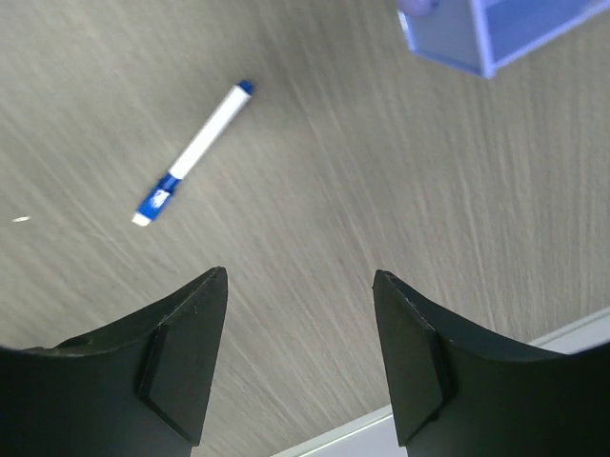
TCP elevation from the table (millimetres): 115
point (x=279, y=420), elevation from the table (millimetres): 0
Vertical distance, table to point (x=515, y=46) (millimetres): 66
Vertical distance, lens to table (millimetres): 232
